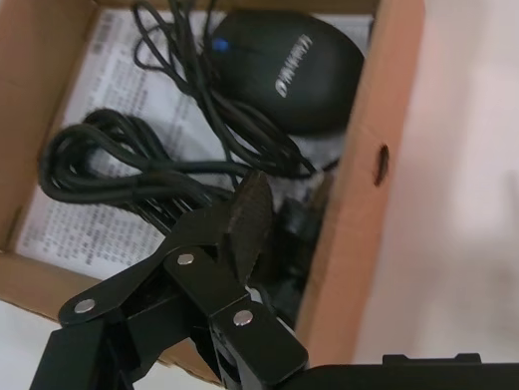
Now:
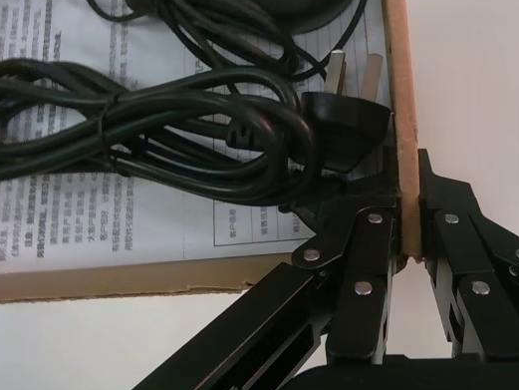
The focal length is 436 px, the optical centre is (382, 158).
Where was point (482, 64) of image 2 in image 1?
out of view
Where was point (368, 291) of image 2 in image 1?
on the gripper
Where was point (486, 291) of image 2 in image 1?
on the gripper
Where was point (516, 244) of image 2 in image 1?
on the gripper
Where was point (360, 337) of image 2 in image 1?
on the gripper
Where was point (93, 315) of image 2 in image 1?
out of view
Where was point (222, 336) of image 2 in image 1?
on the gripper
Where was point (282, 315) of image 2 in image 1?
on the gripper
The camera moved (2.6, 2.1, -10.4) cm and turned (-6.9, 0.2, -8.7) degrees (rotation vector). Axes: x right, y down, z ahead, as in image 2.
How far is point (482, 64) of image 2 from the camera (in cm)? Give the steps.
Match in image 1: out of view, so can't triangulate
Estimated depth ≈ 29.9 cm
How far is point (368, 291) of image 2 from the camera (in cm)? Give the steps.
Match in image 1: it moves with the camera, so can't triangulate
Estimated depth ≈ 8.8 cm
